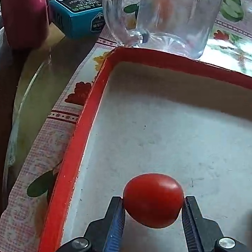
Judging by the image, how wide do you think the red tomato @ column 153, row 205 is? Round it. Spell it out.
Three centimetres
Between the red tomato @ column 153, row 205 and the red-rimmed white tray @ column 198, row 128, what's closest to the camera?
The red tomato
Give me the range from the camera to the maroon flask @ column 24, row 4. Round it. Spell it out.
Twenty centimetres
